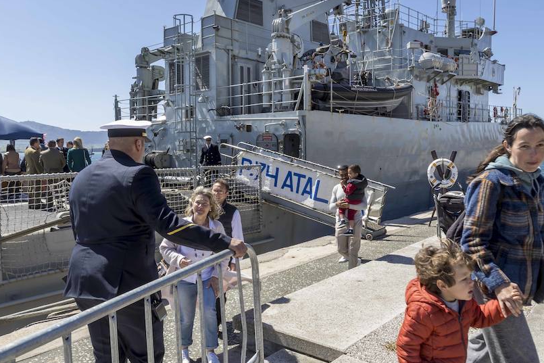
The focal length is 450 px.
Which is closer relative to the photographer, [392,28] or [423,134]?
[423,134]

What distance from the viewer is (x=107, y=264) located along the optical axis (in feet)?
8.00

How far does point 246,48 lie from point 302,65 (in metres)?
2.68

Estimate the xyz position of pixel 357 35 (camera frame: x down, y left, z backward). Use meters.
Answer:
(-6.69, -3.94, -20.05)

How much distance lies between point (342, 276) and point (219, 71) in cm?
1133

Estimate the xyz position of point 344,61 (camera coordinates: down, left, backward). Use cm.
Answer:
(-428, -258, -1560)

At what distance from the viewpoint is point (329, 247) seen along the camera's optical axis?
27.2 feet

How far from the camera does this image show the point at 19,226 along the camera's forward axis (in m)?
7.88

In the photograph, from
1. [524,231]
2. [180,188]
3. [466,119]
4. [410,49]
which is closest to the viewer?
[524,231]

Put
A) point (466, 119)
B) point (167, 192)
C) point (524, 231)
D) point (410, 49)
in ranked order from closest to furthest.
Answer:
point (524, 231)
point (167, 192)
point (410, 49)
point (466, 119)

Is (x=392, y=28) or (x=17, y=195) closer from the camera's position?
(x=17, y=195)

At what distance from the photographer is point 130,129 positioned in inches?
102

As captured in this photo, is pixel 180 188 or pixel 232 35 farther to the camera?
pixel 232 35

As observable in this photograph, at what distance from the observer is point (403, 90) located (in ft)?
48.1

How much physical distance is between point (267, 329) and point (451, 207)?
8.49 feet

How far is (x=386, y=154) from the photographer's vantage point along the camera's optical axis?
14.2 metres

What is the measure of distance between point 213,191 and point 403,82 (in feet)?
46.0

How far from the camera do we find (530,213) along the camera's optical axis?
2235 mm

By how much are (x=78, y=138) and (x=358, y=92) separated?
307 inches

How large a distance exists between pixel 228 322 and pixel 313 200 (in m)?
5.39

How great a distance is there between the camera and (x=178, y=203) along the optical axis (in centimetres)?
912

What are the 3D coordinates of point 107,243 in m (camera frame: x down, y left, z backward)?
(0.32, 0.88, -2.47)

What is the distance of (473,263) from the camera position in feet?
6.90
